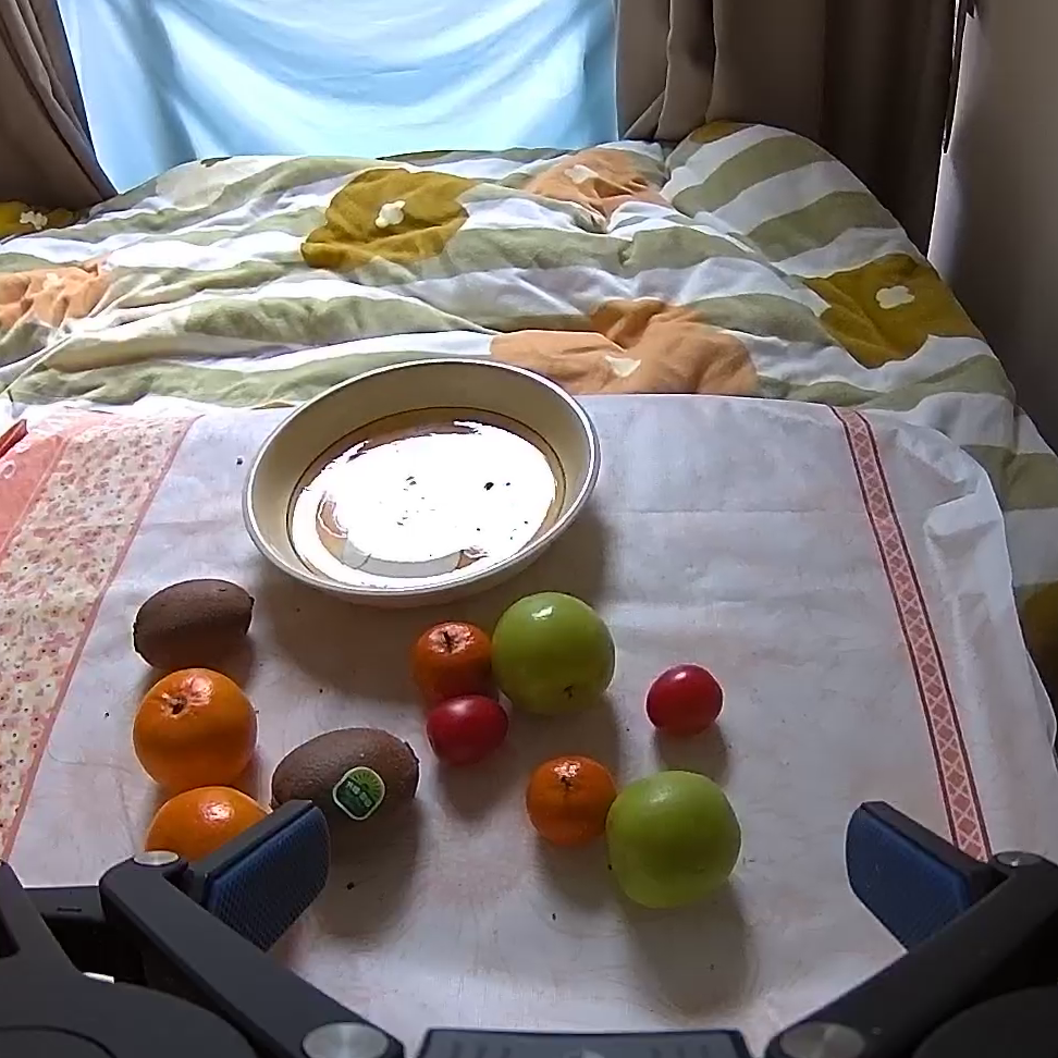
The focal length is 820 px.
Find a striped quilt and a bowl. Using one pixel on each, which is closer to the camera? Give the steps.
Striped quilt: pixel (717, 265), depth ≈ 91.3 cm
Bowl: pixel (420, 480), depth ≈ 46.5 cm
Depths: 46.5 < 91.3
Answer: bowl
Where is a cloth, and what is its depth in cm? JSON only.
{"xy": [826, 44], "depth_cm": 110.2}
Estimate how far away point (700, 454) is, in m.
0.484
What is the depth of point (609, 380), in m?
0.818
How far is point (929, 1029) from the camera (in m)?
0.059
